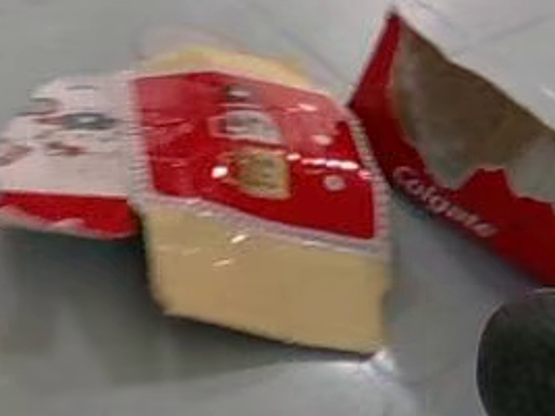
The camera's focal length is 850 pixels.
What depth would a depth sensor at the camera report for the spot at pixel (427, 63)? Answer in centimetres. Roughly is fine. Format: JSON
Answer: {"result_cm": 28}
Distance, the flat box @ (235, 177) to the spot at pixel (408, 335)? Answer in centimetres. Roughly is fine. Format: JSON
Answer: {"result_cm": 6}
Measure how far the spot at pixel (140, 94) and the torn box @ (495, 169) are from each other. Answer in centimetres. Roughly is fine. Format: JSON
Answer: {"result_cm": 11}
From this vantage point, how far off is the flat box @ (235, 177)? Answer in centimetres. Roughly is fine. Format: JSON
Answer: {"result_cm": 24}
